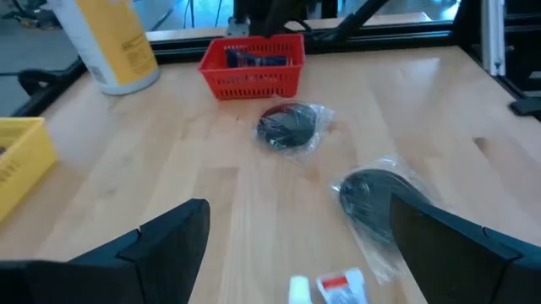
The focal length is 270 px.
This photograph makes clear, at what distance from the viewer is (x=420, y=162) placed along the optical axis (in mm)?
304

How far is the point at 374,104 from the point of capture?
39.0cm

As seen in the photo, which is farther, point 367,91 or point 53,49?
point 53,49

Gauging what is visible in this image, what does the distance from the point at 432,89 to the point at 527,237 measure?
0.241m

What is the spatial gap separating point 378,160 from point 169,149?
26.1 cm

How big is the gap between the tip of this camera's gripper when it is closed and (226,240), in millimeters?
170

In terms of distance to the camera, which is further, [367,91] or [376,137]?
[367,91]

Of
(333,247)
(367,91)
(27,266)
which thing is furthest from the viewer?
(367,91)

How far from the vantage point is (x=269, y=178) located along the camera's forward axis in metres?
0.309

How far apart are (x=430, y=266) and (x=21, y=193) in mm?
416

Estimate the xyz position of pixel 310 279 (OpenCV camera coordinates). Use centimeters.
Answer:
(3.1, 10.3, 22.6)

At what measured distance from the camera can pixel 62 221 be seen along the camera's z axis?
291 mm

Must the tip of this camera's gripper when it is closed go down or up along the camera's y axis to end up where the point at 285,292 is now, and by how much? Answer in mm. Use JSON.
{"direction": "down", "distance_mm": 92}

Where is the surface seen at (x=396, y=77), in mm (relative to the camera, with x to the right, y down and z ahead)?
(197, -125, 436)

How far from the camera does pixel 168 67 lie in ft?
1.743

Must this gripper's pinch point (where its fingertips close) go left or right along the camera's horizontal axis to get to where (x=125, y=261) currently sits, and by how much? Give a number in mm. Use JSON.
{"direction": "left", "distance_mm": 42}

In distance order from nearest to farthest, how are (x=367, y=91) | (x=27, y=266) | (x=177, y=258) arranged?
(x=27, y=266), (x=177, y=258), (x=367, y=91)

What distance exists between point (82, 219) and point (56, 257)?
1.67 inches

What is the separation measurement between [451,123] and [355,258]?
0.759 feet

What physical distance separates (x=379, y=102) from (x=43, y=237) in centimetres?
43.7

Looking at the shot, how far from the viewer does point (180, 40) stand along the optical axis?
57.5 cm

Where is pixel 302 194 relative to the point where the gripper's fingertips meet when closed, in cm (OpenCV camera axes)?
(2.1, 2.2, 18.0)

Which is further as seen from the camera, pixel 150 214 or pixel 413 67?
pixel 413 67

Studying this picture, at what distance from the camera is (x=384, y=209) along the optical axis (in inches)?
10.14

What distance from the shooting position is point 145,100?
1.483ft

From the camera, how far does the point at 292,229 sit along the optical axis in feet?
0.855

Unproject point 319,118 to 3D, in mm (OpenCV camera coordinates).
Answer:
(63, -50, 369)
